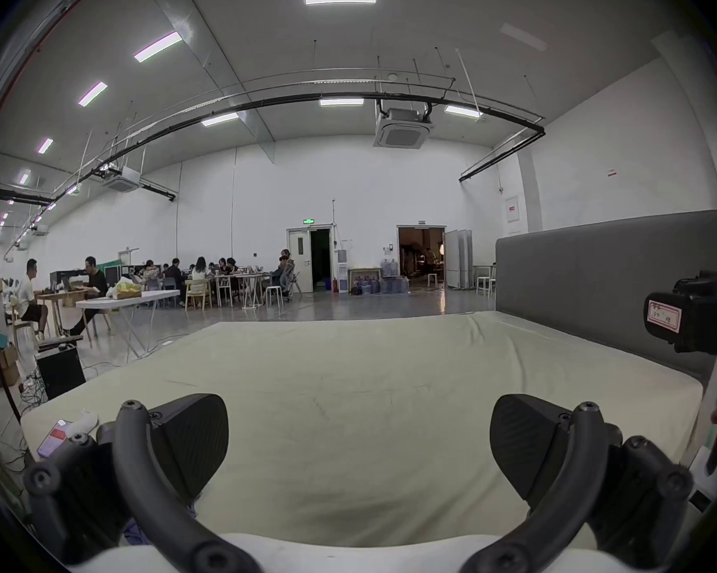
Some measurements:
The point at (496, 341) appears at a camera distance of 3.0 feet.
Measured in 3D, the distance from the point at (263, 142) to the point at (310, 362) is 24.0 feet.
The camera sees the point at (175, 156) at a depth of 19.7 feet.
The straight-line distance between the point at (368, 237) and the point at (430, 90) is 15.4 feet.
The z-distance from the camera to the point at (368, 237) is 23.9 feet.
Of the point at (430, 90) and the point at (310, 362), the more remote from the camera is the point at (430, 90).
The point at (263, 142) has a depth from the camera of 19.1 feet.
